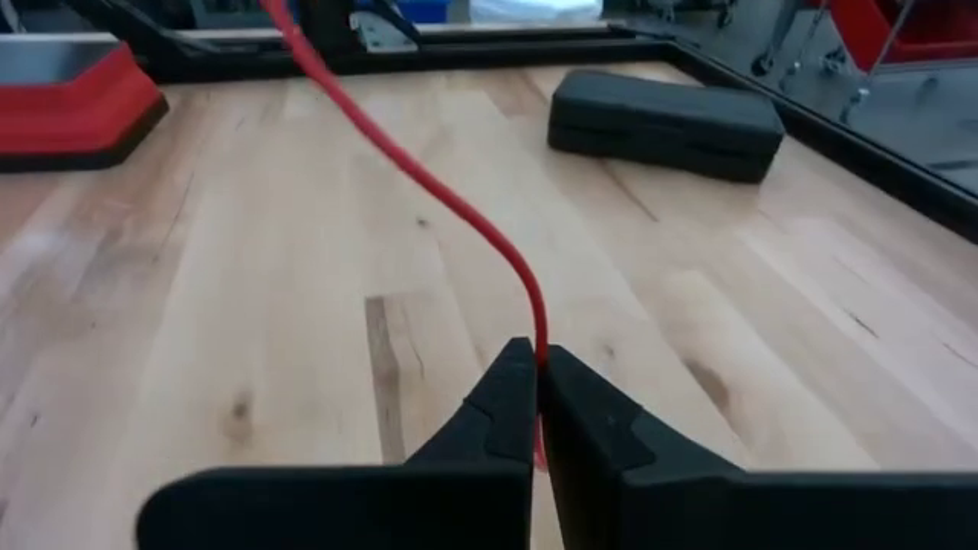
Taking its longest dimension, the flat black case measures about 0.154 m.
